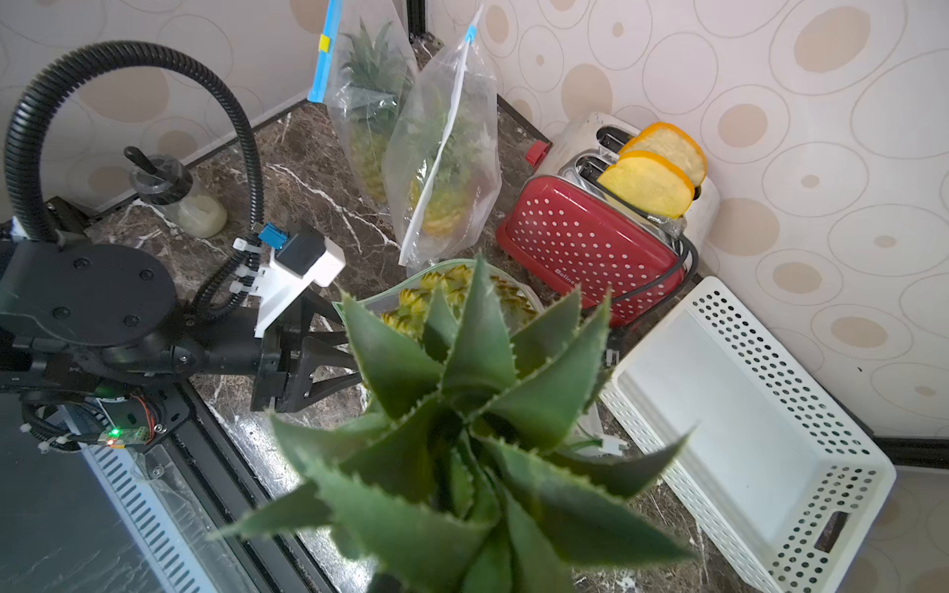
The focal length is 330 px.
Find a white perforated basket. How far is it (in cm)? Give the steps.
Position in the image: (779, 470)
Opposite edges: (689, 510), (820, 386)
Size in pixels = sqrt((820 - 689)^2 + (510 - 386)^2) = 180 px
Real size: about 26.3 cm
Depth = focal length * real size / size in pixels = 330 * 26.3 / 180 = 48.2 cm
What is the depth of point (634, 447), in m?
0.504
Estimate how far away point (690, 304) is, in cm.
57.9
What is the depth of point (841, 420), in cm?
48.2
